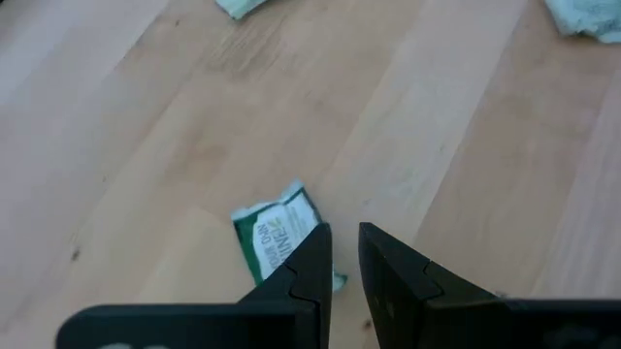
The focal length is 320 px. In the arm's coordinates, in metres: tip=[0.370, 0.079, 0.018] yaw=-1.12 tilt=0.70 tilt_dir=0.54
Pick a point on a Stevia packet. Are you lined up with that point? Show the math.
Stevia packet: pixel (275, 233)
Spot straight below the gripper: (341, 243)
Offset right in the image: about -0.029 m
Offset up in the image: about 0.005 m
Image right, in the arm's axes = (cos(yaw), sin(yaw)) = (cos(-1.12), sin(-1.12)) = (0.436, -0.900)
Image up, in the arm's axes = (-sin(yaw), cos(yaw)) = (0.900, 0.436)
Move = offset right * image right + offset up * image up = -0.029 * (0.436, -0.900) + 0.005 * (0.900, 0.436) = (-0.008, 0.028) m
Goal = tip + move = (0.370, 0.079) + (-0.008, 0.028) = (0.362, 0.107) m
Length of the move = sqrt((-0.008)^2 + 0.028^2) = 0.029 m
Lined up (within 0.02 m)? 0.029 >= 0.02, so no
